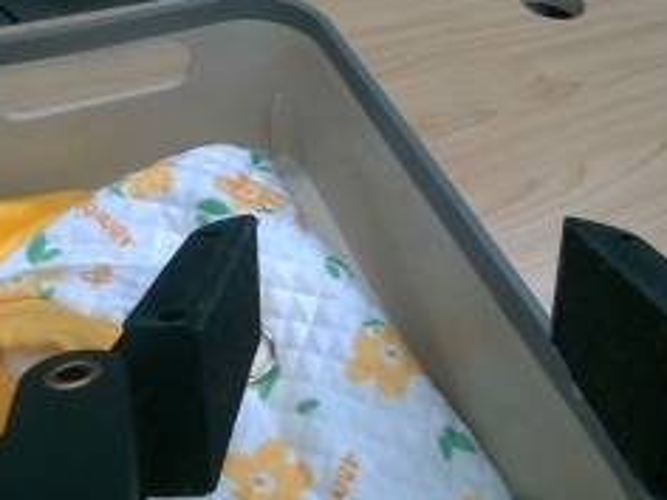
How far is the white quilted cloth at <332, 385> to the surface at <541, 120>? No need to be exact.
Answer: roughly 23 centimeters
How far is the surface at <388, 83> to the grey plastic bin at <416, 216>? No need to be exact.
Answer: roughly 18 centimeters
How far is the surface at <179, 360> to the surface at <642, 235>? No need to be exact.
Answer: roughly 30 centimeters
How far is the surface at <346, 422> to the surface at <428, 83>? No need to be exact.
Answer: roughly 24 centimeters
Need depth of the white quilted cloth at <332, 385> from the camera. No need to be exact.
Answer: roughly 22 centimeters
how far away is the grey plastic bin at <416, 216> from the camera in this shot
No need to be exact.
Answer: roughly 22 centimeters
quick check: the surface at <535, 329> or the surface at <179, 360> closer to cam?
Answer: the surface at <179, 360>
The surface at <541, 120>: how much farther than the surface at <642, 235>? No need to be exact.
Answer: roughly 5 centimeters
